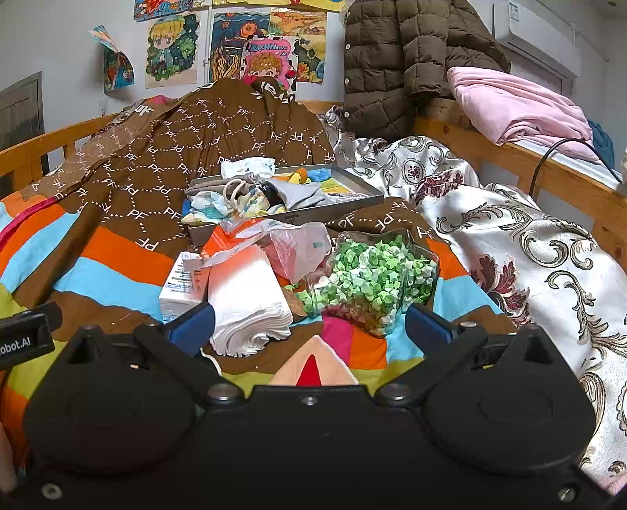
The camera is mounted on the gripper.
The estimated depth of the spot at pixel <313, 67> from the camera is 48 in.
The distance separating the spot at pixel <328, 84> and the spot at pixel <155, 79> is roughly 34 in.
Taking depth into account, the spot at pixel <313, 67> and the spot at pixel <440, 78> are 27 in apart.
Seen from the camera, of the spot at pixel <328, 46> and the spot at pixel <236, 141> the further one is the spot at pixel <328, 46>.
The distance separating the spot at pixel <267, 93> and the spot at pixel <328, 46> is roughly 25 in.
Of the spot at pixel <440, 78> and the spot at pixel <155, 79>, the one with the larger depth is the spot at pixel <155, 79>.
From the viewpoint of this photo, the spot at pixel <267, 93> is 33 in away.
